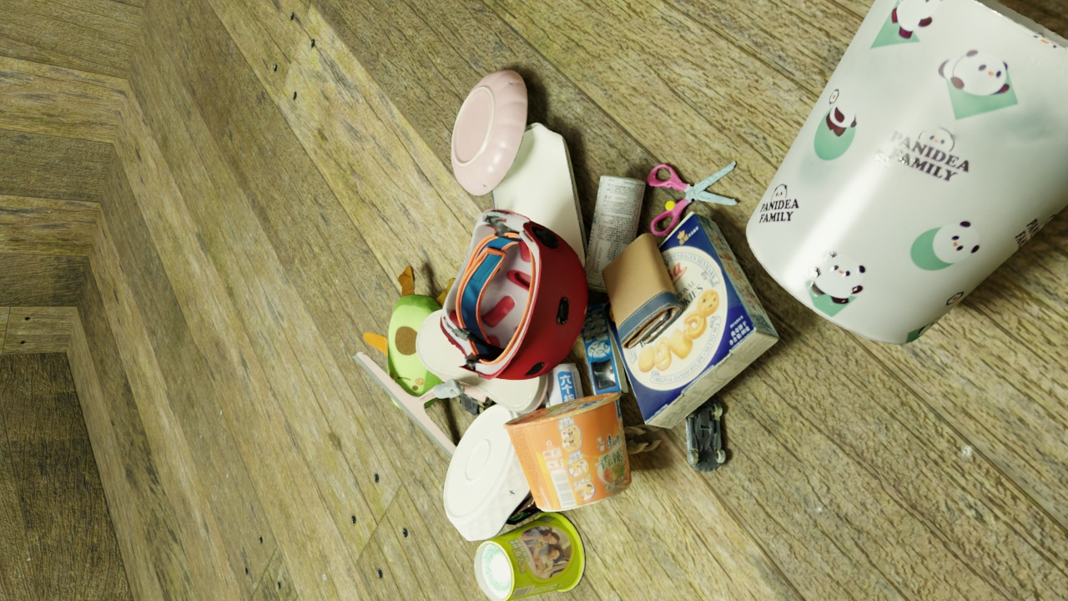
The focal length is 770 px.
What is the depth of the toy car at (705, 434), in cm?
89.2
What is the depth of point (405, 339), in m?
1.212
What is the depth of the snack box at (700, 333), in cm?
88.4
